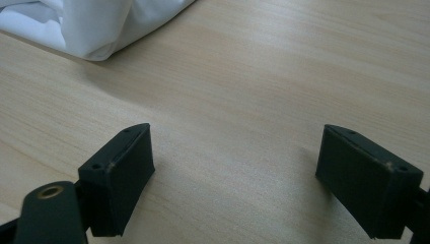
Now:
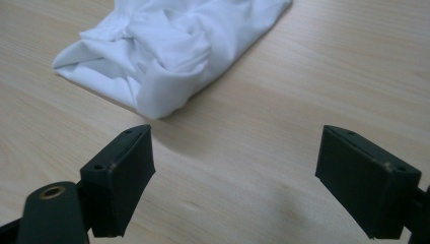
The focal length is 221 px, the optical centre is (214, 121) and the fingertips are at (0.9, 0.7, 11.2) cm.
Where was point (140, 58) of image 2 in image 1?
out of view
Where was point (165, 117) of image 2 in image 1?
[102, 61]
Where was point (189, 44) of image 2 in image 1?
out of view
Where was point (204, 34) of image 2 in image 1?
out of view
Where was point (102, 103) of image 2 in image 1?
[32, 50]
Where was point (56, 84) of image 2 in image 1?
out of view
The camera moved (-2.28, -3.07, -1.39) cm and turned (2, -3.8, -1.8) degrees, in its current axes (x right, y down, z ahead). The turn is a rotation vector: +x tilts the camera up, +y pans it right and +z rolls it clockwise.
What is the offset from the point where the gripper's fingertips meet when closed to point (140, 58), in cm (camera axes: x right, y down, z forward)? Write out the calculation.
In image 1: out of view, so can't triangulate
Depth: about 15.8 cm
Right of the camera = (x - centre x) * depth / focal length = (140 - 214) * 15.8 / 221 = -5.3 cm
Down from the camera = (y - centre y) * depth / focal length = (58 - 121) * 15.8 / 221 = -4.5 cm
From the fingertips = (right, down, depth) - fingertips = (-5.3, -4.5, 15.8) - (0.9, 0.7, 11.2) = (-6.2, -5.2, 4.6) cm
Is that point where the fingertips would close? no
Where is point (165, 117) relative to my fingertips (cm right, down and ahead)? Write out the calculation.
In image 1: (102, 61)
Lens distortion: small
Corrected for the turn = (102, 61) rotated by (-2, 3.8, 1.8) degrees = (122, 68)
Parallax in y = 68 - 117 = -49 px
Pixels from centre = 68 - 121 = -53 px
Depth = (focal length * move down - pixels from centre * move ahead) / parallax = (221 * (-3.07) - (-53) * (-1.39)) / (-49) = (-678.47 - 73.67) / (-49) = -752.14 / (-49) = 15.3 cm
Right of the camera = (x - centre x) * depth / focal length = (165 - 214) * 15.3 / 221 = -3.4 cm
Down from the camera = (y - centre y) * depth / focal length = (117 - 121) * 15.3 / 221 = -0.3 cm
From the fingertips = (right, down, depth) - fingertips = (-3.4, -0.3, 15.3) - (0.9, 0.7, 11.2) = (-4.3, -1.0, 4.1) cm
Is that point where the fingertips would close? no
